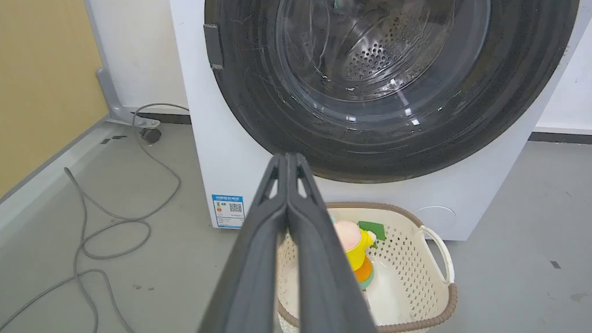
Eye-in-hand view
Need depth of point <174, 94> from the camera. 107.6 centimeters
From where the camera stands, is point <485, 157> or point <51, 169> closer? point <485, 157>
Which has the larger distance to the camera, point <576, 170> or point <311, 26>? point <576, 170>
From point <174, 94>, how far is point <485, 157>? 103.5 centimeters
